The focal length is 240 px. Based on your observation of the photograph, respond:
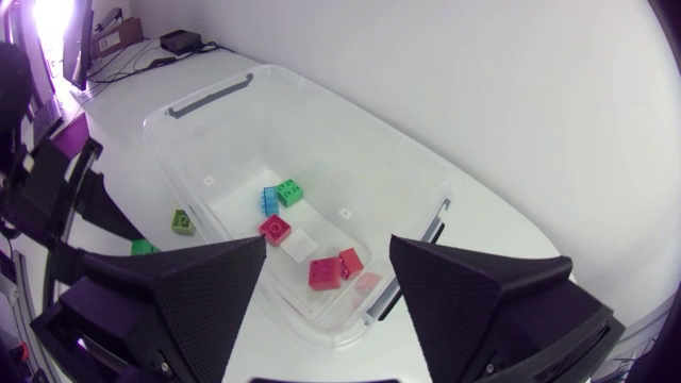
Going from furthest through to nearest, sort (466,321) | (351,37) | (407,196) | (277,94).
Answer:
(351,37) → (277,94) → (407,196) → (466,321)

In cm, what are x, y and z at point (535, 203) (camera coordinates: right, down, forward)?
(46.5, 5.6, 40.2)

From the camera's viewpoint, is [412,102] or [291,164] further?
[412,102]

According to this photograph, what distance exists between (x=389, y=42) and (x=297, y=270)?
0.455m

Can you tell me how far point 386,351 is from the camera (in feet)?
0.791

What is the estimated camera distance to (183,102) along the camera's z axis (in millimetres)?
229

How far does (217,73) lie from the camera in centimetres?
61.8

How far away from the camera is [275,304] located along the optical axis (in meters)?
0.117

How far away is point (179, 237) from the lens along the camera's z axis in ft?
0.981

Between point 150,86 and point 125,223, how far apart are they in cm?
63.8

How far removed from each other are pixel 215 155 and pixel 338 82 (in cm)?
38.6

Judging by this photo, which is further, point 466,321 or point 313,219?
point 313,219

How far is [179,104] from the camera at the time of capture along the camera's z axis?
0.738 ft

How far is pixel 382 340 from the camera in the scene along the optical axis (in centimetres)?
25.0

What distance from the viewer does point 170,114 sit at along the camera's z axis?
0.724 ft

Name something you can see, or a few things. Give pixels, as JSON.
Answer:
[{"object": "clear container", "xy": [213, 149]}]

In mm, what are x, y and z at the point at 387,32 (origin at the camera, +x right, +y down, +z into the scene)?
(116, -300, 420)

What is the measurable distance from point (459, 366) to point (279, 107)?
0.326m
